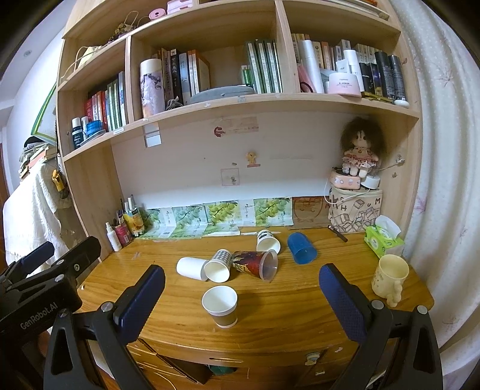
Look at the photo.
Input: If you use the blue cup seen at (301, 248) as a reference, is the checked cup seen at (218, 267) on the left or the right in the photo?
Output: Left.
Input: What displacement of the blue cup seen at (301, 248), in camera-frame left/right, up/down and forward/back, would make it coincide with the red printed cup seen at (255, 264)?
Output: Left 135 mm; down 29 mm; back 44 mm.
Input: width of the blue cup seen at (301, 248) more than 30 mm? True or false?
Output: True.
